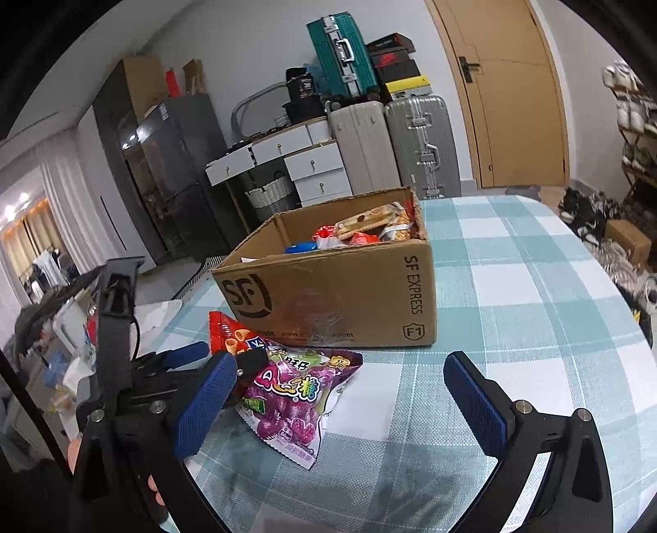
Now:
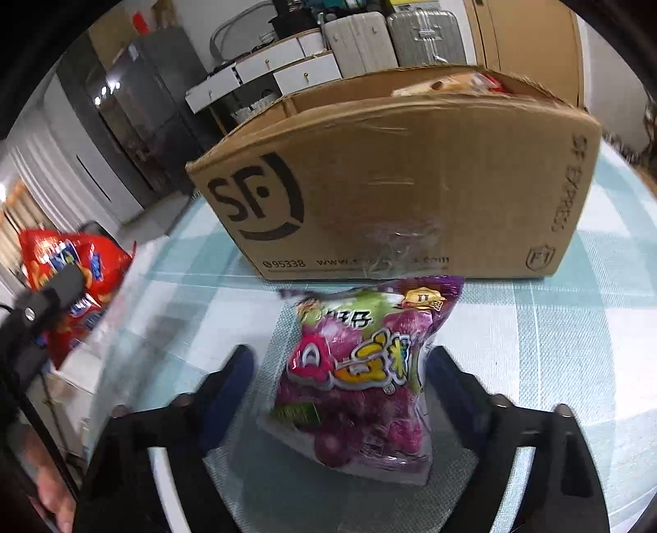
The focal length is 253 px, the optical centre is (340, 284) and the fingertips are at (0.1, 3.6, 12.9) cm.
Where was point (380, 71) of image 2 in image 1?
[338, 198]
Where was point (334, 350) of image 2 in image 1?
[281, 377]
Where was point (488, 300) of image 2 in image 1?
[383, 360]
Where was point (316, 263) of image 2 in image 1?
[280, 333]
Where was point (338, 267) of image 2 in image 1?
[292, 337]
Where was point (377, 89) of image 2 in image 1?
[332, 216]
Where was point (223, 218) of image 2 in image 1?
[229, 302]
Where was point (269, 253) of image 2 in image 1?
[254, 325]
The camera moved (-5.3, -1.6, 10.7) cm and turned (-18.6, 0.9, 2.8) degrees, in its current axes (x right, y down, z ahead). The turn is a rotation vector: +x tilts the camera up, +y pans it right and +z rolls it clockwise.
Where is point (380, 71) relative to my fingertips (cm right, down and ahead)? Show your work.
In image 1: (338, 198)
Lens distortion: too large to triangulate
Estimated depth ≈ 17.1 cm
Right of the camera ≈ 3.7 cm
Down from the camera ≈ -19.8 cm
Offset = (right, down, depth) − fingertips = (3.7, -19.8, 17.1) − (0.1, 3.6, 12.9) = (3.6, -23.4, 4.2) cm
Would closing now pinch that exact spot? no
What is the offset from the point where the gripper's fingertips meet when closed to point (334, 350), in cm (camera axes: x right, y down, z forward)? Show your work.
In image 1: (281, 377)
Lens distortion: too large to triangulate
Estimated depth ≈ 10.0 cm
Right of the camera = (x − centre x) × depth ÷ focal length = (334 − 340) × 10.0 ÷ 253 = -0.2 cm
Down from the camera = (y − centre y) × depth ÷ focal length = (350 − 284) × 10.0 ÷ 253 = 2.6 cm
Offset = (right, down, depth) − fingertips = (-0.2, 2.6, 10.0) − (0.1, 3.6, 12.9) = (-0.3, -1.0, -2.9) cm
Would closing now pinch that exact spot? maybe
